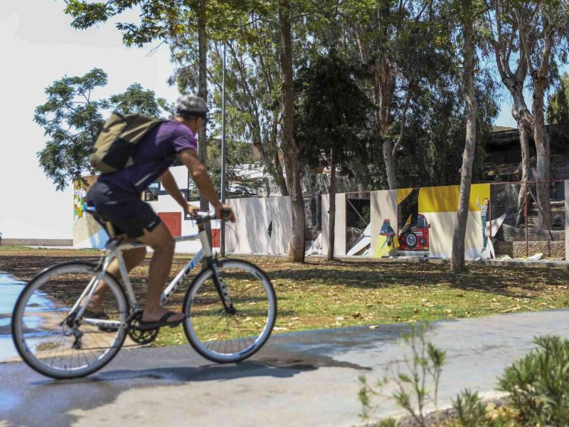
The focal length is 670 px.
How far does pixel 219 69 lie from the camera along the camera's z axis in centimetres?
3424

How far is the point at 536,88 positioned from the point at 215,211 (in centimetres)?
2729

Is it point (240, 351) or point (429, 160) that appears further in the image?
point (429, 160)

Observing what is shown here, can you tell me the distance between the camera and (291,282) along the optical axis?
533 inches

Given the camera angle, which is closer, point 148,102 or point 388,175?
point 388,175

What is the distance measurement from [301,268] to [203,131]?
584cm

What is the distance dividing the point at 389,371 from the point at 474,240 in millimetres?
17245

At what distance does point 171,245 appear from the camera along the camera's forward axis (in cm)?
439

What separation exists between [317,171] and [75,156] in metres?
18.1

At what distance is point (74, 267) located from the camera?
4409 mm

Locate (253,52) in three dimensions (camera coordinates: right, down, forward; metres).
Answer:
(-1.00, -5.21, 21.83)

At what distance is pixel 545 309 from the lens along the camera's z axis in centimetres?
854

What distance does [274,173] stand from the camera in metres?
34.1

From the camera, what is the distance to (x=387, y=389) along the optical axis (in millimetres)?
3860

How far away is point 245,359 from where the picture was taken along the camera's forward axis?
4.75 meters

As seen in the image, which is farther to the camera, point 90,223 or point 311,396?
point 90,223

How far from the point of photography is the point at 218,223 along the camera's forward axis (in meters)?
29.8

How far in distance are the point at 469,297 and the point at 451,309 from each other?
188 centimetres

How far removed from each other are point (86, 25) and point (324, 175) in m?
23.1

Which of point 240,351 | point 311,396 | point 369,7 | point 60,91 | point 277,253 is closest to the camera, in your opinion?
point 311,396

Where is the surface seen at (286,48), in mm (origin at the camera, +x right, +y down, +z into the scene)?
(69, -4514, 18501)

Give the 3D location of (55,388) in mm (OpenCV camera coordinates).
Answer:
(-1357, 1034, 4016)

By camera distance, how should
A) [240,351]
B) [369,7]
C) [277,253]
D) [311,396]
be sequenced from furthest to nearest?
1. [277,253]
2. [369,7]
3. [240,351]
4. [311,396]
